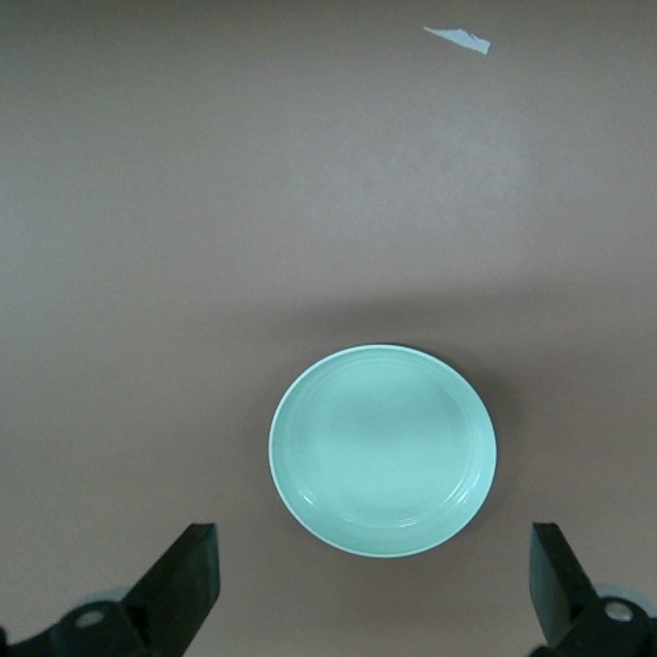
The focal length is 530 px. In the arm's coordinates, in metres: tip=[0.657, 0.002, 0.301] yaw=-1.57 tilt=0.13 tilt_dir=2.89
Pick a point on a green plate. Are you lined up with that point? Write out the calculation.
Green plate: pixel (382, 451)
Spot straight below the gripper: (408, 330)
Offset right in the image ≈ -0.026 m
Offset up in the image ≈ -0.111 m
Image right, in the arm's axes = (cos(yaw), sin(yaw)) = (cos(-1.57), sin(-1.57)) = (0.001, -1.000)
Image up, in the arm's axes = (-sin(yaw), cos(yaw)) = (1.000, 0.001)
Move = offset right × image right + offset up × image up = -0.026 × (0.001, -1.000) + (-0.111) × (1.000, 0.001) = (-0.111, 0.026) m
New position = tip + move = (0.657, 0.002) + (-0.111, 0.026) = (0.546, 0.028) m
Length of the move = √((-0.111)² + 0.026²) = 0.114 m
Lined up (within 0.02 m)? 0.114 ≥ 0.02, so no
